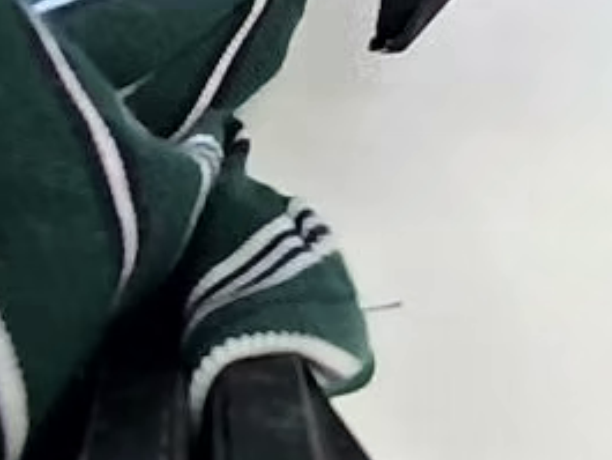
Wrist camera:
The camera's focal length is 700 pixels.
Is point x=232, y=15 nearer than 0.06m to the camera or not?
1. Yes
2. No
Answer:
2
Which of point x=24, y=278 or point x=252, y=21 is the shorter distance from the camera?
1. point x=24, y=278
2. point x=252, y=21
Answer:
1
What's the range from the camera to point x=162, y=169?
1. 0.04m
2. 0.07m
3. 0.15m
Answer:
2
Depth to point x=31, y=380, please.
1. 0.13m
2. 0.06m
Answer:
2
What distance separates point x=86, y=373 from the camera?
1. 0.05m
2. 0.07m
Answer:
2
